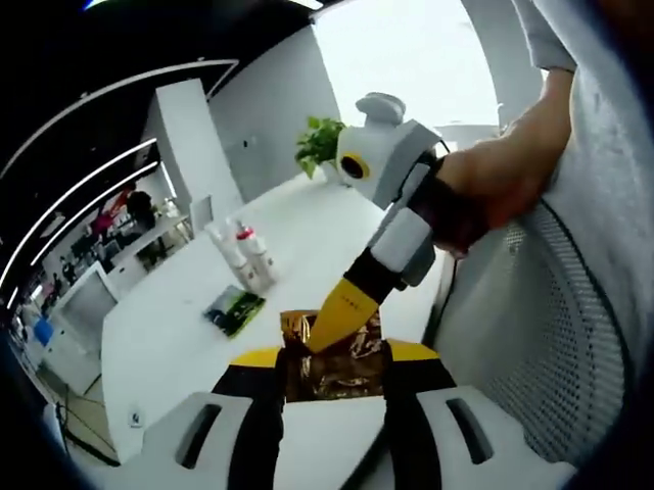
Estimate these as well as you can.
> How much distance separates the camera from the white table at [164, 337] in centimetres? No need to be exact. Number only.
39
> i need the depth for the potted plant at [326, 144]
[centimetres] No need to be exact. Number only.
100
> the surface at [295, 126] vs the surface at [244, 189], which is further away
surface at [244, 189]
